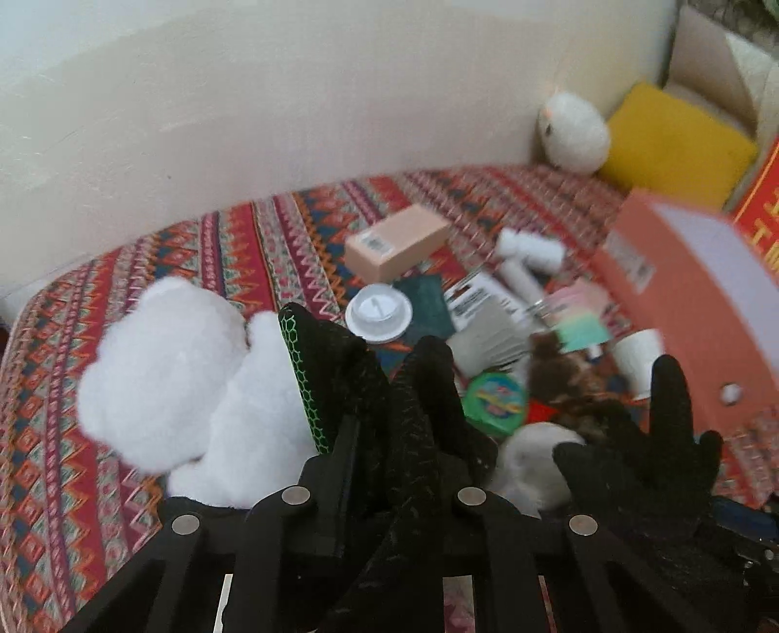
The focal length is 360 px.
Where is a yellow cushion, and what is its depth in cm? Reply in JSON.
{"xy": [669, 148], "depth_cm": 53.7}
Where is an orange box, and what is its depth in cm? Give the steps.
Position in the image: (382, 251)
Edge pixels: (384, 218), (410, 268)
Span in the image = sqrt((410 - 384)**2 + (268 - 218)**2) = 56 px
Actual span ~ 6.0 cm
Distance = focal length * actual span / span in the image = 360 * 6.0 / 56 = 38.6 cm
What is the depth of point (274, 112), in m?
0.44
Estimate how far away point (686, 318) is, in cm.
29.0
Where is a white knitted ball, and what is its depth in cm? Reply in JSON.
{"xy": [574, 133], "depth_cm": 56.1}
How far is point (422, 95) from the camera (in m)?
0.51
